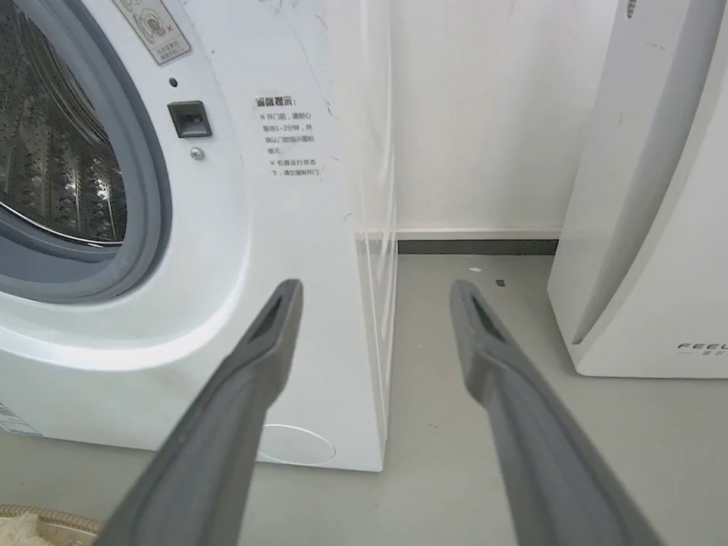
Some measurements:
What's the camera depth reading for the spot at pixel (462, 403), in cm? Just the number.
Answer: 59.0
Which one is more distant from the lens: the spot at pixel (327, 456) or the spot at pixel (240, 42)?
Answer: spot at pixel (327, 456)
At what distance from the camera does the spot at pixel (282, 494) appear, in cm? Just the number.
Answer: 50.9
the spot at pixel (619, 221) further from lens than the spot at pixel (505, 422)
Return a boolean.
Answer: True
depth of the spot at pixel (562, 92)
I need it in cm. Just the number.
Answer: 62.7
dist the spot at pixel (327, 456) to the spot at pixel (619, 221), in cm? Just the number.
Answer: 47.1
